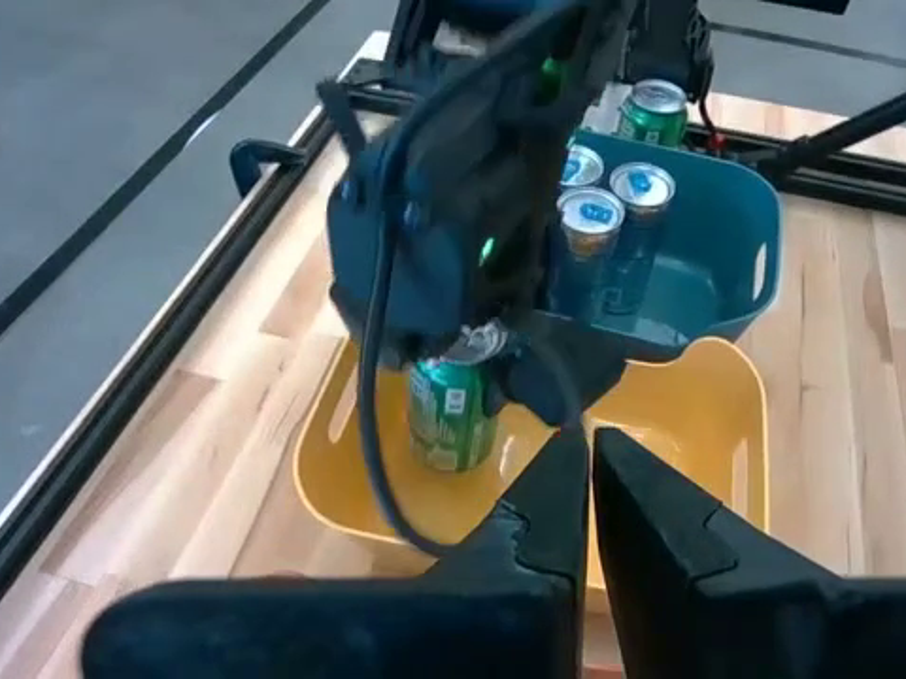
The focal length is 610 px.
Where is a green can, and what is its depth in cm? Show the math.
Position in the image: (654, 115)
Opposite edges: (624, 105), (685, 117)
Size in the image = √((685 - 624)² + (117 - 105)²) = 62 px
Physical size ≈ 6.0 cm
Distance from the camera = focal length × physical size / size in the image = 610 × 6.0 / 62 = 59.0 cm
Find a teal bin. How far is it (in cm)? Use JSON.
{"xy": [712, 280], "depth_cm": 60.1}
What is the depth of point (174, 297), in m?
0.544
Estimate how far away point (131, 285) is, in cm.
160.4
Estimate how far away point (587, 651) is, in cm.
40.5
